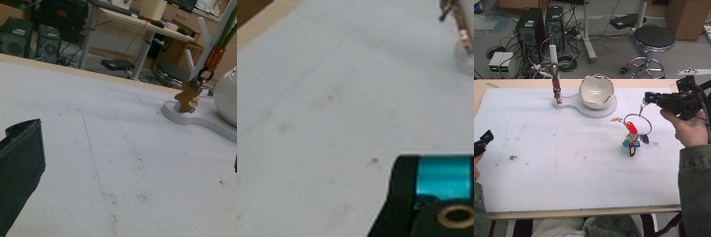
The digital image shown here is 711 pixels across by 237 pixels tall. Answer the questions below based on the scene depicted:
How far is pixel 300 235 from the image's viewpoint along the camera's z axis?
0.44 meters

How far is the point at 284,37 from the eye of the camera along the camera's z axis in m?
0.67

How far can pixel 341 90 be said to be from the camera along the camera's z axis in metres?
0.55

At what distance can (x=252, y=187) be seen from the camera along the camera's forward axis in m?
0.51

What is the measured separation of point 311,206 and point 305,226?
0.02 metres

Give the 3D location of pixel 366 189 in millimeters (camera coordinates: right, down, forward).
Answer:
(11, 62, 444)

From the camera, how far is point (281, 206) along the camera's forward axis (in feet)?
1.55

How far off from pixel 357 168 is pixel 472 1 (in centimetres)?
18.3

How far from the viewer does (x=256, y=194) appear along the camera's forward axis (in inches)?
19.59

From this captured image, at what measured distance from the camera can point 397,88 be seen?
515 mm

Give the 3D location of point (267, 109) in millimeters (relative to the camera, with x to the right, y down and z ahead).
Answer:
(-90, -10, 578)

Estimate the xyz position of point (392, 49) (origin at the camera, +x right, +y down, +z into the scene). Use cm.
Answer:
(4.2, -7.7, 56.4)

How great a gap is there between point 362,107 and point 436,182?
17.10 inches

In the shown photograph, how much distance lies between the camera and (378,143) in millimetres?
475

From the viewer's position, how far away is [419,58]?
53.2cm

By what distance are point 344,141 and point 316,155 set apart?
1.14 inches

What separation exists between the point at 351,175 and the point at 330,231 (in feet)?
0.18
